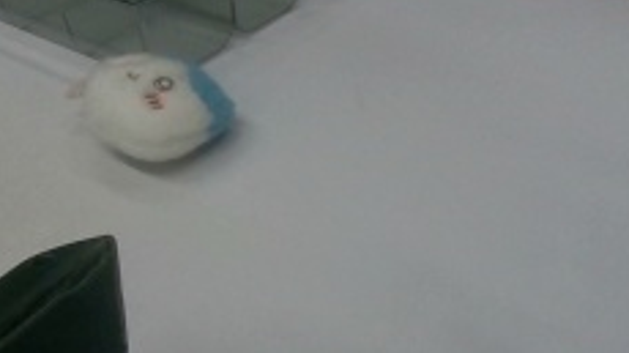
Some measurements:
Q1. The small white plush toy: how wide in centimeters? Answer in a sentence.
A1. I'd put it at 5.0 centimeters.

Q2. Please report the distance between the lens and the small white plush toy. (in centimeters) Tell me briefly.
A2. 23.2 centimeters, roughly.

